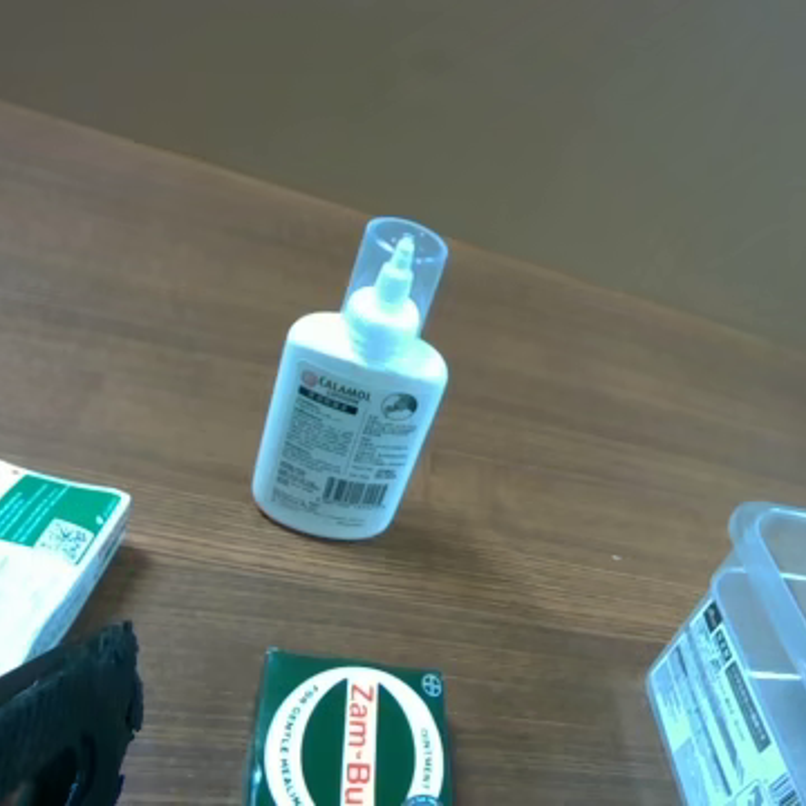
Q1. tell me up or down in the wrist image to point at the green Zam-Buk box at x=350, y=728
Return JSON.
A1. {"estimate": "down"}

Q2. What advance is still needed to bring the fingertips level with the green Zam-Buk box in centimeters? Return JSON.
A2. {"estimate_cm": 8.6}

Q3. Is the small white bottle within a radius of 40 centimetres around the gripper fingertips? Return JSON.
A3. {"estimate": true}

Q4. What's the lateral misalignment of the green Zam-Buk box relative to the jaws in centimeters? Return JSON. Count right as positive.
A4. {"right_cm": -4.4}

